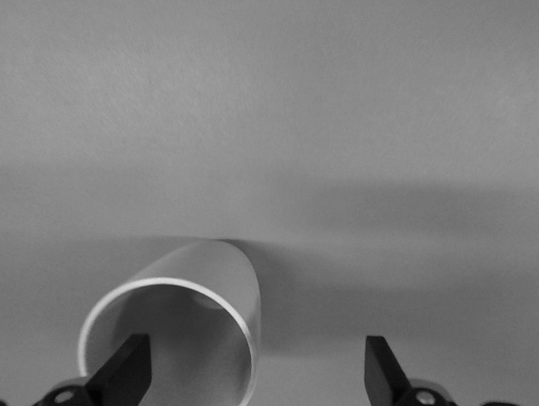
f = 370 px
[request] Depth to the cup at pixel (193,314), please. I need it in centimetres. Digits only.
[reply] 24.8
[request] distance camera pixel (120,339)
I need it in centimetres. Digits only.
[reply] 18.2
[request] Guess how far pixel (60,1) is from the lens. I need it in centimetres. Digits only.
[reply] 23.5
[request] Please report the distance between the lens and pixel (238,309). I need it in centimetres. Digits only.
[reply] 15.3
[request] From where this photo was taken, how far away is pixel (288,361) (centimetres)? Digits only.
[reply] 26.5
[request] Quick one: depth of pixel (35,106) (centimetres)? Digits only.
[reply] 24.7
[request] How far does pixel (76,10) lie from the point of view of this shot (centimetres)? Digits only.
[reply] 23.6
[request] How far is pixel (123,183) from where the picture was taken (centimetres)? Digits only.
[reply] 25.1
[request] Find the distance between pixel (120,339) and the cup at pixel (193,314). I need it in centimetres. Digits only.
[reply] 7.0
